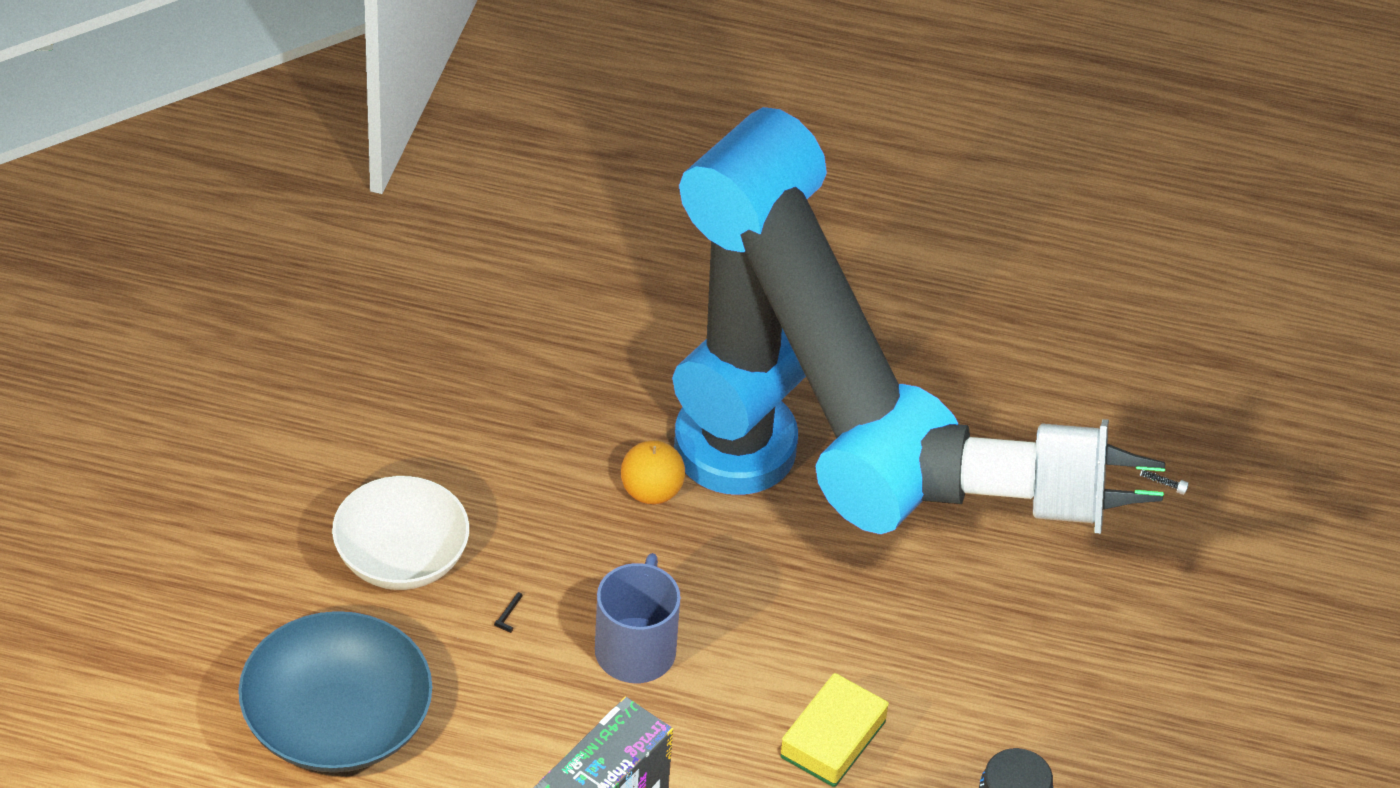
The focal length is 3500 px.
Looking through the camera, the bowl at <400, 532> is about 12ft away.
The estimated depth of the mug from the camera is 12ft.
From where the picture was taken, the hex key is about 12ft away.
